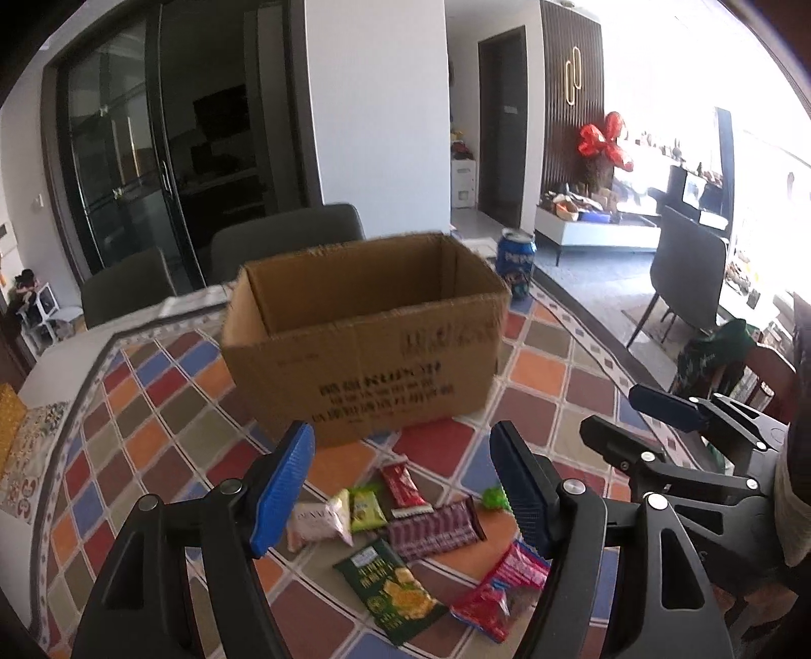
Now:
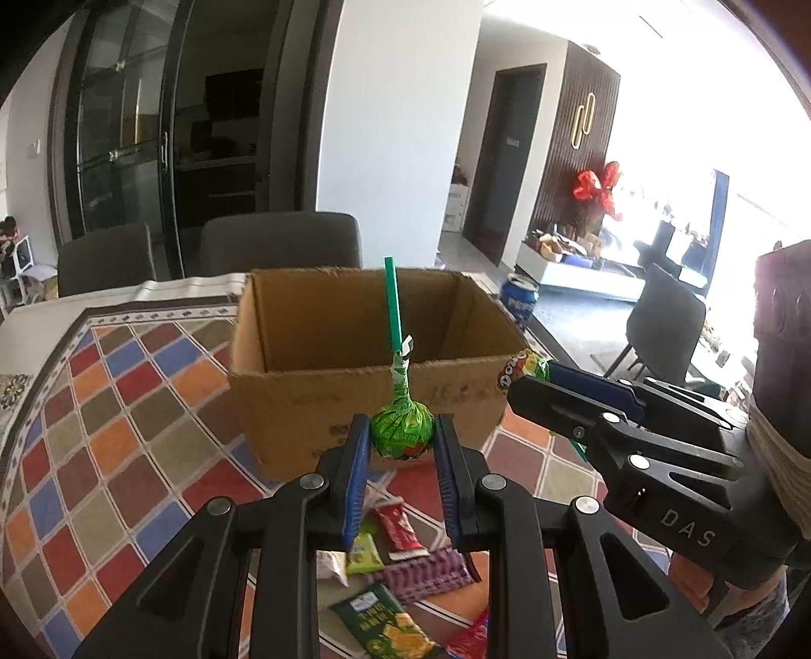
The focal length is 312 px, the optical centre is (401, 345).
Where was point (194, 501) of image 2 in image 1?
[216, 478]
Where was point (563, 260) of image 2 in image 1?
[580, 218]
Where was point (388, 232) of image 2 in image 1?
[397, 217]
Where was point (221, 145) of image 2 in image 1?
[223, 163]
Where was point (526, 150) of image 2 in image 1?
[524, 115]
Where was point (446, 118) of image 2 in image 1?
[432, 96]
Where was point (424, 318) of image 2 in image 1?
[413, 278]
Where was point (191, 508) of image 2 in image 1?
[213, 485]
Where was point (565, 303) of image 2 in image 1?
[590, 262]
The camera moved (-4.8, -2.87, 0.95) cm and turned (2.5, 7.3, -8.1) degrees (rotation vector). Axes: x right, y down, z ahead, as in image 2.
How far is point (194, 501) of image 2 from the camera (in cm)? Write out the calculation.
In image 1: (216, 478)
Lens distortion: too large to triangulate
Depth ≈ 22.6 cm
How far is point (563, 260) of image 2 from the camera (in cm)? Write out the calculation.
In image 1: (580, 218)
Lens distortion: too large to triangulate
Depth ≈ 212.4 cm
